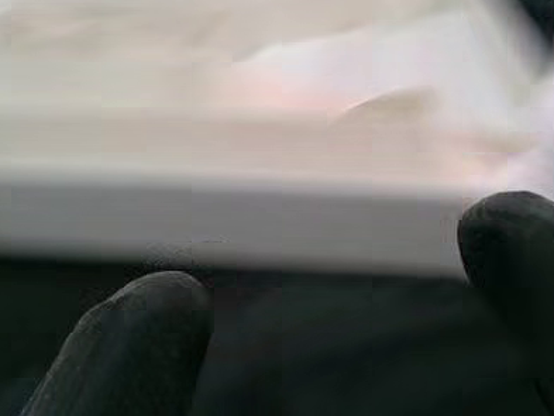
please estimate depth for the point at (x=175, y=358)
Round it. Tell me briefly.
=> 8 cm, roughly.
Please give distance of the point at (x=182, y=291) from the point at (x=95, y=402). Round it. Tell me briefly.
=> Around 3 cm.
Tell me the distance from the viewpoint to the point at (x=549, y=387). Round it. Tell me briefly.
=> About 8 cm.
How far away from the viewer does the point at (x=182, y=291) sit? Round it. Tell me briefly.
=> Depth: 9 cm.
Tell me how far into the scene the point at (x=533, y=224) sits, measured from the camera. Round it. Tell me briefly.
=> Maybe 8 cm.
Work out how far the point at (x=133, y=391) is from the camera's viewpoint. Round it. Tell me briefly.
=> It's 7 cm away.
